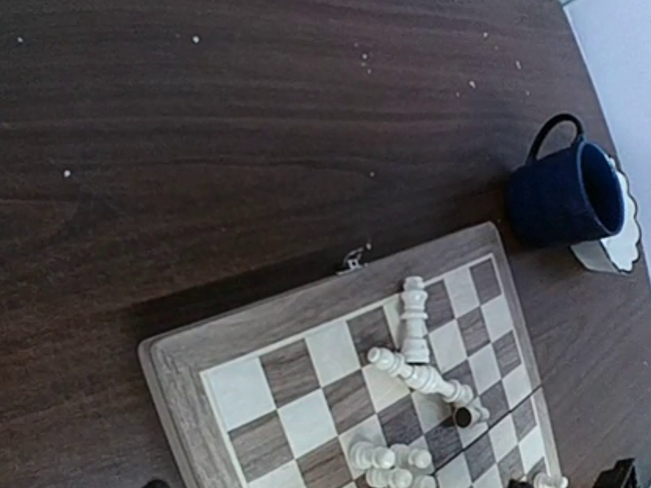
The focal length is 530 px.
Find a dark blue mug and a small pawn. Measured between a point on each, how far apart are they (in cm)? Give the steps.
Dark blue mug: at (565, 196), depth: about 41.4 cm
Small pawn: at (363, 454), depth: about 28.4 cm
Offset in the image plane: about 23.8 cm
Depth offset = 41.4 - 28.4 = 13.0 cm
Total distance = sqrt(offset in the image plane^2 + depth offset^2) = sqrt(23.8^2 + 13.0^2) = 27.1 cm
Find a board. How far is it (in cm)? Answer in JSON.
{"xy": [266, 388], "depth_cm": 26.5}
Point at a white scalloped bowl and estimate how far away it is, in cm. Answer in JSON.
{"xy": [614, 254], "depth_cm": 51.8}
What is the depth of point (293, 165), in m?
0.34
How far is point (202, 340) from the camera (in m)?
0.25
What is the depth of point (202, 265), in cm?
28.6
